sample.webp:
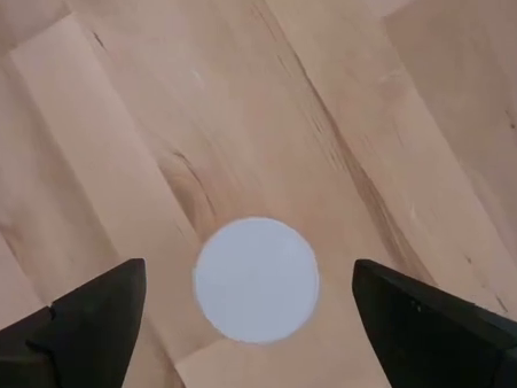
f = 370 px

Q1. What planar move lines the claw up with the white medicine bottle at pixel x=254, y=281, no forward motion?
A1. 0.2 centimetres right, then 1.5 centimetres down.

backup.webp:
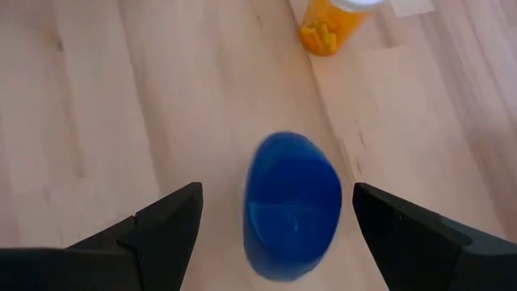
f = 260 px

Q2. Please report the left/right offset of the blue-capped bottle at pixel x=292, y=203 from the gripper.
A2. 0.4 centimetres right.

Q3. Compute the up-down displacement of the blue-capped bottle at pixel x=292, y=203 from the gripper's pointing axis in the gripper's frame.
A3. 0.2 centimetres down.

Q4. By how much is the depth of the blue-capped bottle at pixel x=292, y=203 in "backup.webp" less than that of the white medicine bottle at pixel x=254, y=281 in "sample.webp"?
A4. 2.8 centimetres.

